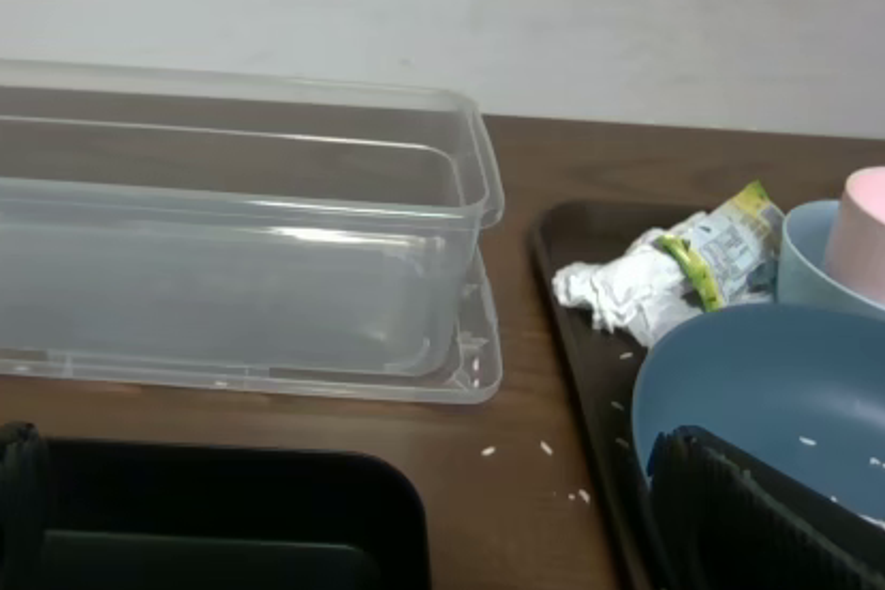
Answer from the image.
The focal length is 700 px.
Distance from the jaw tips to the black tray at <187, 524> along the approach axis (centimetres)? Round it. I'd say 11 cm.
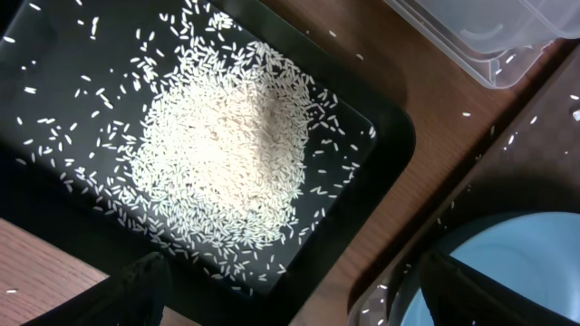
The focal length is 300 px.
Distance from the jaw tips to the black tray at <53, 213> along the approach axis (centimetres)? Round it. I'd say 9 cm.
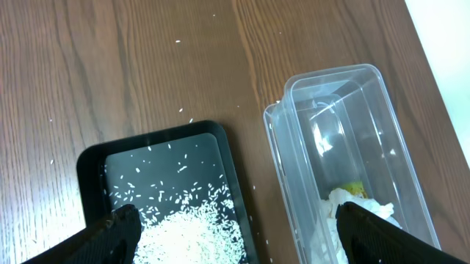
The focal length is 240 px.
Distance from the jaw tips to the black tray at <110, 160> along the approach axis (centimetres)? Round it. I'd say 20 cm.
